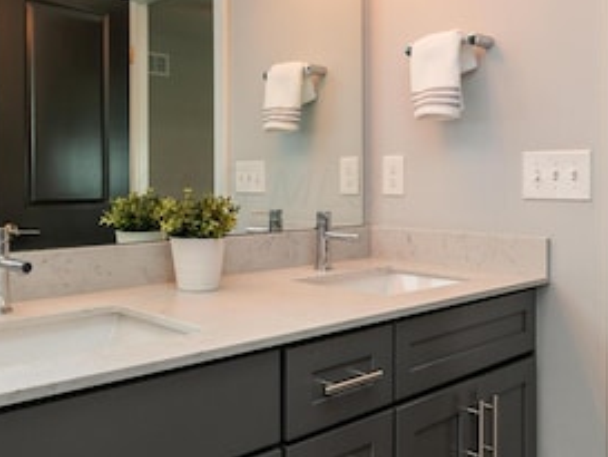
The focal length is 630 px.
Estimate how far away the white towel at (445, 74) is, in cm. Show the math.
Endpoints: (447, 30), (446, 120)
Actual span: about 25.7 cm
Span in the image = sqrt((447 - 446)^2 + (120 - 30)^2) = 90 px
Distance = focal length * actual span / span in the image = 630 * 25.7 / 90 = 179.9 cm
